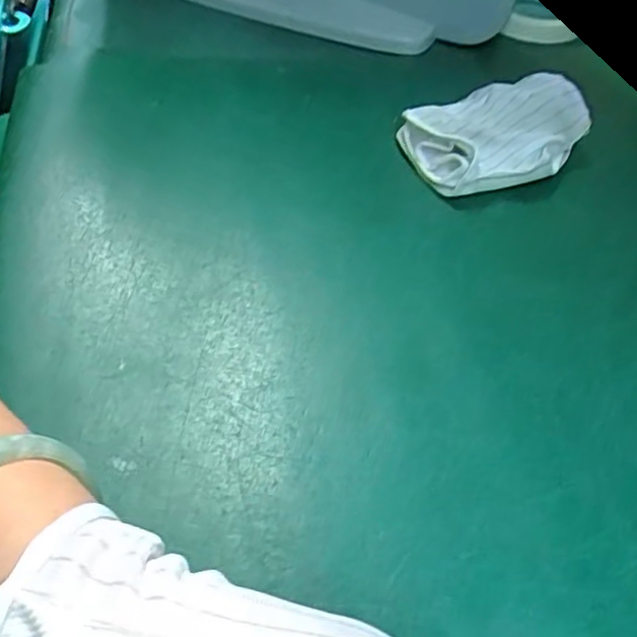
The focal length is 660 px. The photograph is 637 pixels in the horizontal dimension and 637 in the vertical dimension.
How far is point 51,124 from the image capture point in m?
0.427

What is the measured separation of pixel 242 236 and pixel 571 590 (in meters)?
0.258

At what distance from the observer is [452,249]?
39.3 centimetres

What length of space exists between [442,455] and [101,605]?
17.4 cm

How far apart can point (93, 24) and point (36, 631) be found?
1.541ft

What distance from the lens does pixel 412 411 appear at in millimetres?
311

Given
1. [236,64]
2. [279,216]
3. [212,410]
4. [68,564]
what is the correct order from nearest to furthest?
[68,564] < [212,410] < [279,216] < [236,64]

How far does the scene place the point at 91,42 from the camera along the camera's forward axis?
18.74 inches

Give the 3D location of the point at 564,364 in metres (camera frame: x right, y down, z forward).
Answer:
(0.125, 0.023, 0.338)

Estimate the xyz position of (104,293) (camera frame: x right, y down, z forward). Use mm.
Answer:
(-110, -13, 344)

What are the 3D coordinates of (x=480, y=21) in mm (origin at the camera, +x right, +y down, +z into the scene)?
(140, -256, 574)

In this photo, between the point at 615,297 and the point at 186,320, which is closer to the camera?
the point at 186,320

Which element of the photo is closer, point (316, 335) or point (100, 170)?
point (316, 335)

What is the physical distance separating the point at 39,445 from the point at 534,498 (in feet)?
0.654

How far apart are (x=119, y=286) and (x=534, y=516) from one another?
0.755 feet

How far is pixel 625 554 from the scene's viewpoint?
0.271 meters

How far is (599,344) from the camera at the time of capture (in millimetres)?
352

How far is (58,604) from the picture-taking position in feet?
0.531

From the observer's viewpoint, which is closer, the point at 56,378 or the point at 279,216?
the point at 56,378

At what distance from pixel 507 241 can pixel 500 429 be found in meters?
0.134

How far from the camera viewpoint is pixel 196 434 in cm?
29.7

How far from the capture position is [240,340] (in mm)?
332

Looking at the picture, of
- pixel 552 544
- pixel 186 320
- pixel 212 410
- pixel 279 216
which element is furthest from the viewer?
pixel 279 216
